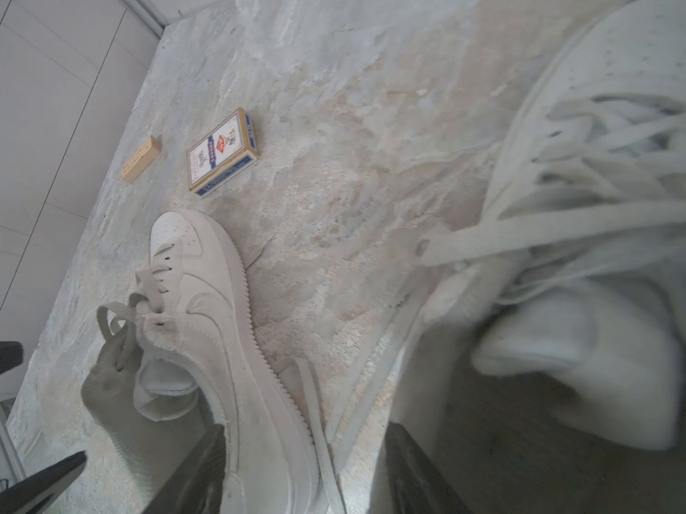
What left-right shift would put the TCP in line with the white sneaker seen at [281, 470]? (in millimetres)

14 mm to the left, roughly.

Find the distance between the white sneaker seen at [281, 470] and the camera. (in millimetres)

I'd say 174 mm.

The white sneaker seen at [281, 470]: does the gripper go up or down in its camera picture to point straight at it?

Should be down.

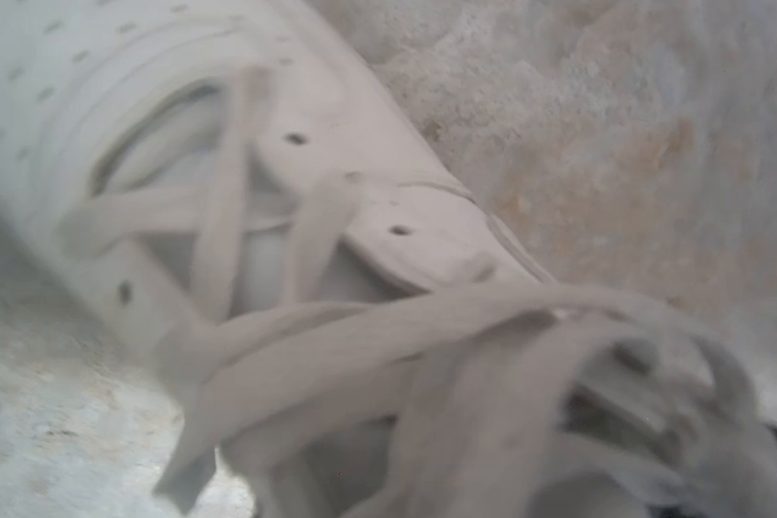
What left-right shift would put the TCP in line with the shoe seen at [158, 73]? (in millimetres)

35 mm to the left, roughly.

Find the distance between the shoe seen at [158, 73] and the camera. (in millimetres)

I'd say 85 mm.

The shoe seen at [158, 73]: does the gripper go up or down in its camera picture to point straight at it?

Should be up.

